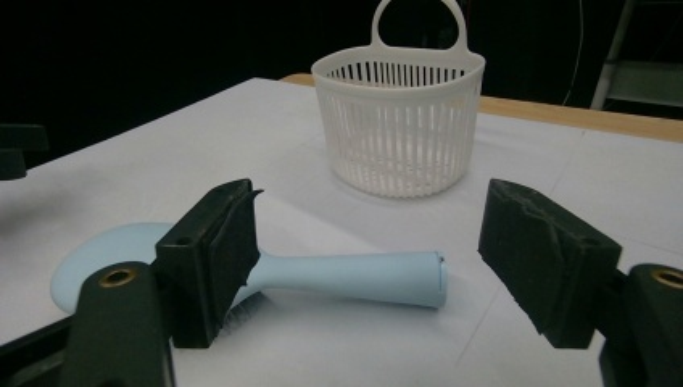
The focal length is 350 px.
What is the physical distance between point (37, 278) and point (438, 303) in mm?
289

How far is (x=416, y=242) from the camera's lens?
24.0cm

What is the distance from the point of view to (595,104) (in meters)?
1.353

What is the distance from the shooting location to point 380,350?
18.0cm

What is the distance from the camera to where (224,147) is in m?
0.406

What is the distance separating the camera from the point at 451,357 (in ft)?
0.566

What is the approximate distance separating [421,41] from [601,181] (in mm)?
1610

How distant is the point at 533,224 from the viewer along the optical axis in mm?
80

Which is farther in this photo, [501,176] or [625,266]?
[501,176]

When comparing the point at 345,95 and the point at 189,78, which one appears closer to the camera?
the point at 345,95

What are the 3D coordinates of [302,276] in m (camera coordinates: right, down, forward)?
(-0.021, 0.046, 0.193)

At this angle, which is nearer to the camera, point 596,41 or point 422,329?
point 422,329

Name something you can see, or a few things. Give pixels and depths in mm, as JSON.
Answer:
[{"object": "brush handle", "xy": [355, 279], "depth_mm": 188}, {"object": "basket", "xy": [400, 121], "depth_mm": 233}]

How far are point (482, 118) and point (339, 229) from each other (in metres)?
0.223

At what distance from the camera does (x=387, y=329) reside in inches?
7.46

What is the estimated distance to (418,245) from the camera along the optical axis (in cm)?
23.7

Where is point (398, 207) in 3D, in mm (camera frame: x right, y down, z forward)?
(45, 11, 274)

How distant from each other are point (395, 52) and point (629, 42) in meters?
1.374
